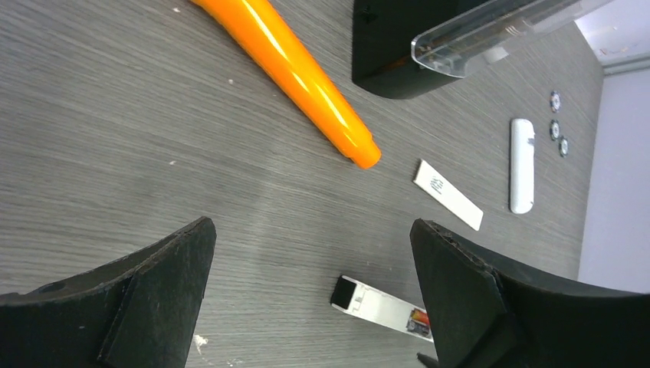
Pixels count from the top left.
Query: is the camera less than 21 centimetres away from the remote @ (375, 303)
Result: nope
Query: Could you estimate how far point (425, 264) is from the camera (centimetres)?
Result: 13
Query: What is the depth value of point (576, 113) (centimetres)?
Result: 67
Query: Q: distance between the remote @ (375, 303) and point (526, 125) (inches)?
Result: 15
